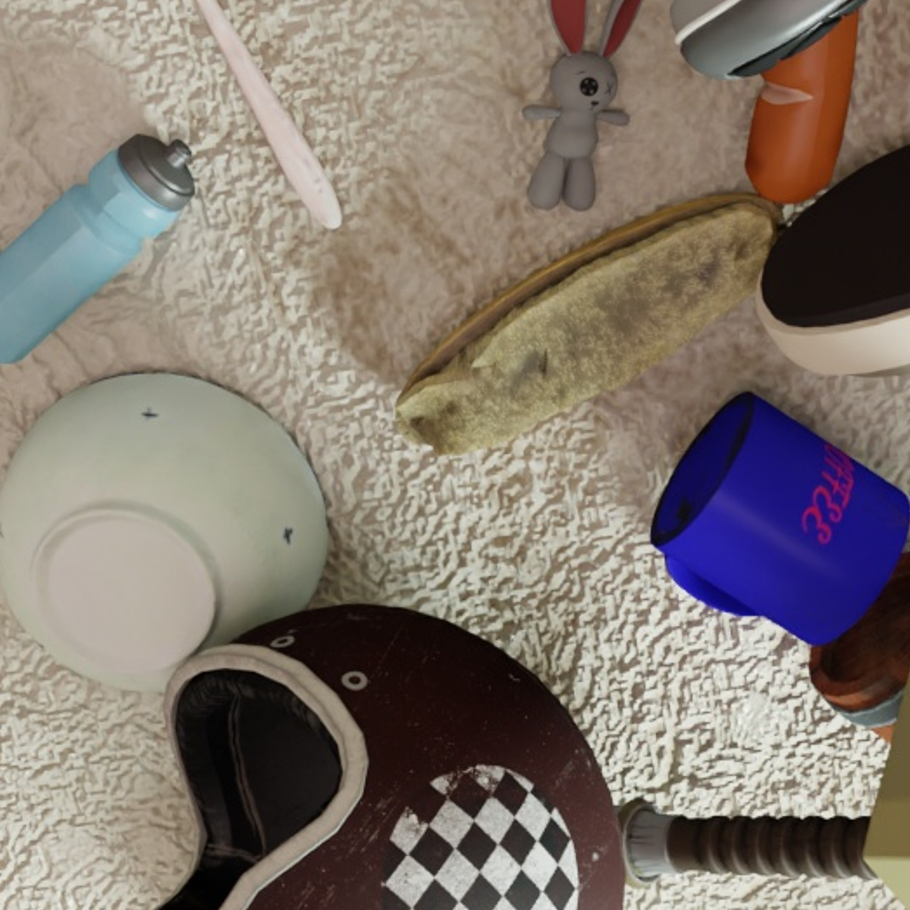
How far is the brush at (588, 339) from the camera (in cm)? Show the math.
Opposite edges: (405, 436), (780, 211)
Actual span across the line of sight ~ 19.0 cm
Span in pixels = sqrt((780 - 405)**2 + (436 - 211)**2) = 437 px
Focal length ~ 1600 px
Distance from the camera = focal length * actual span / span in pixels = 1600 * 19.0 / 437 = 69.6 cm
